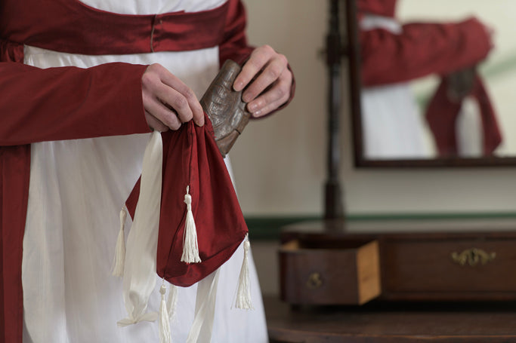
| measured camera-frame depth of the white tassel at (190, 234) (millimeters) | 1055 |
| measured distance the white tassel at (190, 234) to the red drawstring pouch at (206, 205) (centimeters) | 6 |
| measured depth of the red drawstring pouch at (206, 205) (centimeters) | 110 |
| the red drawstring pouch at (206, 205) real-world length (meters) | 0.23 |
